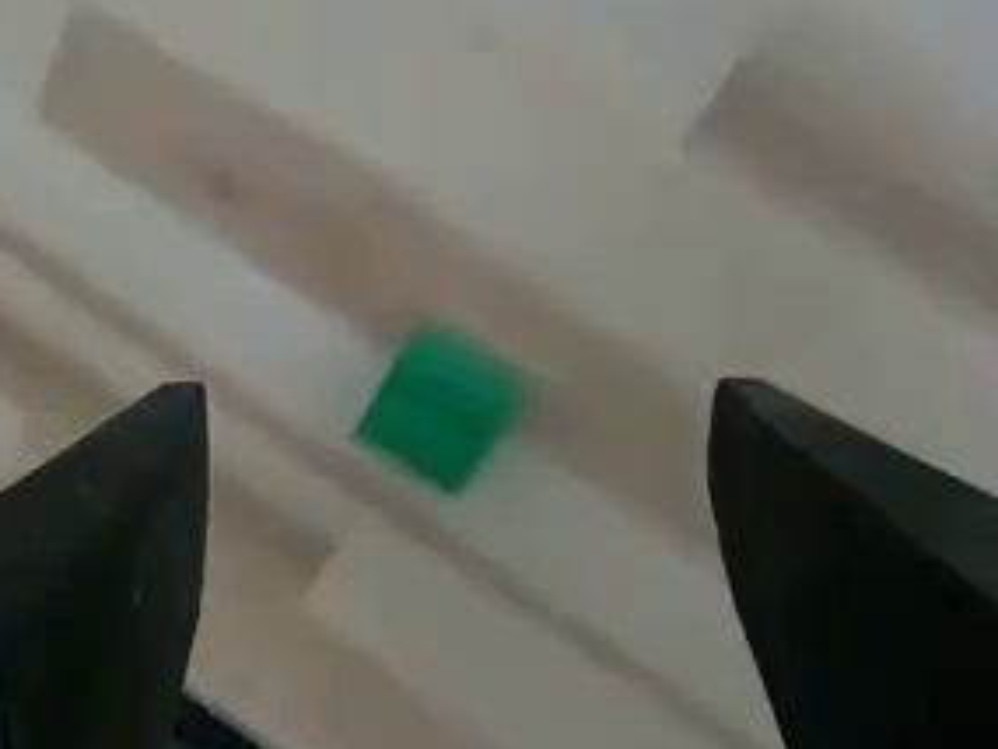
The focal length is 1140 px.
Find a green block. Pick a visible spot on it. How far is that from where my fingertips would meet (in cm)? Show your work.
Where the fingertips would meet: pixel (449, 435), depth: about 10.9 cm
Green block: pixel (446, 407), depth: about 29.0 cm
Forward = object depth - fingertip depth = 29.0 - 10.9 = 18.1 cm
Right of the fingertips: about 1.7 cm
Down from the fingertips: about 2.4 cm
Straight-line distance = sqrt(forward^2 + right^2 + down^2) = sqrt(18.1^2 + 1.7^2 + 2.4^2) = 18.3 cm
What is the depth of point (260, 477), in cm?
33.4
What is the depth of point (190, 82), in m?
0.306
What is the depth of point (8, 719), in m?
0.062
